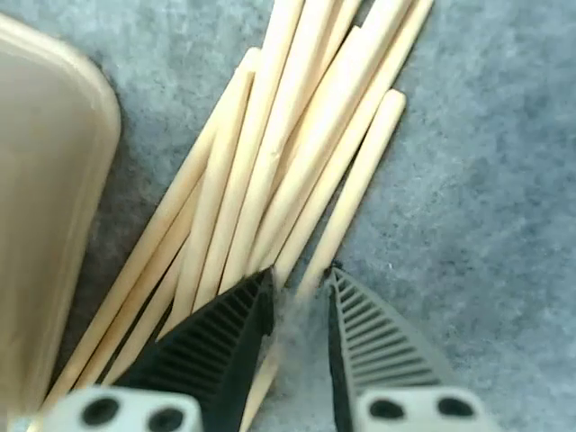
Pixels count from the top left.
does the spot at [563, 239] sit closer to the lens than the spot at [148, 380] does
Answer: no
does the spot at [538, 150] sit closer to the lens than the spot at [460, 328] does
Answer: yes
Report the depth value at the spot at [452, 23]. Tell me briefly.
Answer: 94 mm or so.
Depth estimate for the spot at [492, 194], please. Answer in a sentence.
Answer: Its depth is about 111 mm.
